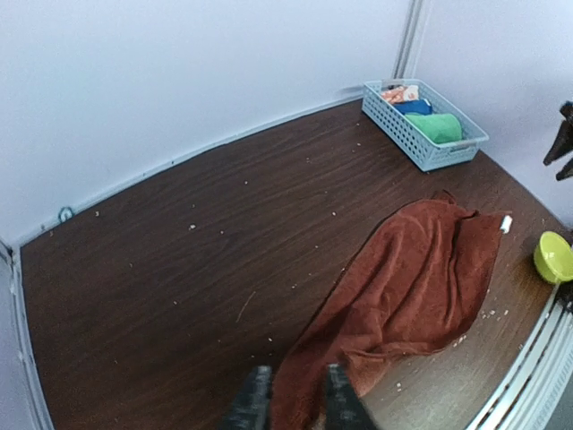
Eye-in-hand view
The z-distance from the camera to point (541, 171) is 59.5cm.
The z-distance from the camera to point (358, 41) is 69.4cm.
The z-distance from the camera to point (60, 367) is 33.1cm.
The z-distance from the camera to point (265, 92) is 65.6cm.
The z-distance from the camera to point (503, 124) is 64.7cm.
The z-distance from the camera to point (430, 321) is 41.9cm.
